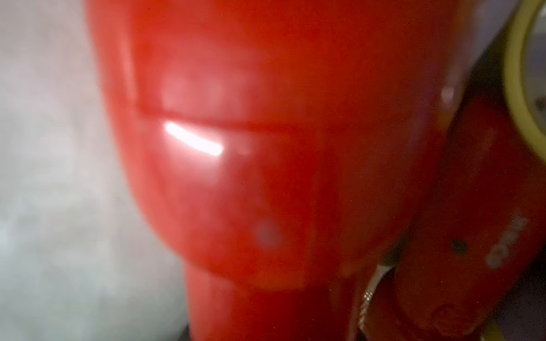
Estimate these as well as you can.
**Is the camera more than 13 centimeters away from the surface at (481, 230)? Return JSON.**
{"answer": false}

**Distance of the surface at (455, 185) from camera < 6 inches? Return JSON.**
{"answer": true}

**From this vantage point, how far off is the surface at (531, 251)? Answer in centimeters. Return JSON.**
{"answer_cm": 10}

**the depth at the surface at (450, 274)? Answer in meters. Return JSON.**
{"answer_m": 0.11}

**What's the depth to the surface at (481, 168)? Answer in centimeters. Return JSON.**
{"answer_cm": 9}

